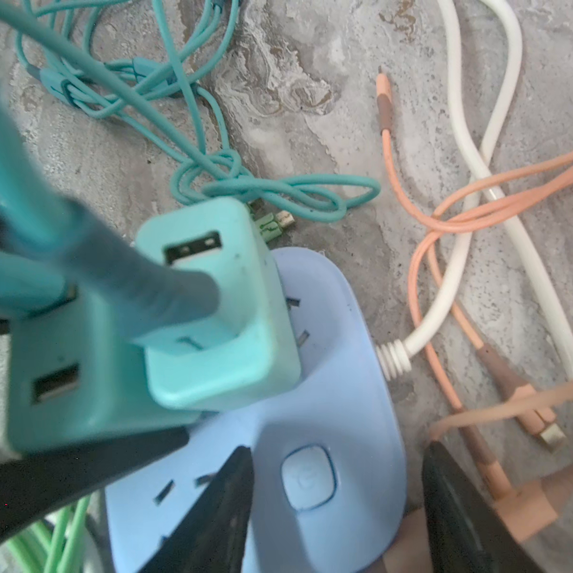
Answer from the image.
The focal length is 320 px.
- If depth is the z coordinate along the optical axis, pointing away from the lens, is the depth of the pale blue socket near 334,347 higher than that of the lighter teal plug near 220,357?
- Yes.
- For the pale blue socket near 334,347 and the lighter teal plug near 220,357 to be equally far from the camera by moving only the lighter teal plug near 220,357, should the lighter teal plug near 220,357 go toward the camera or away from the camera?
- Away from the camera.
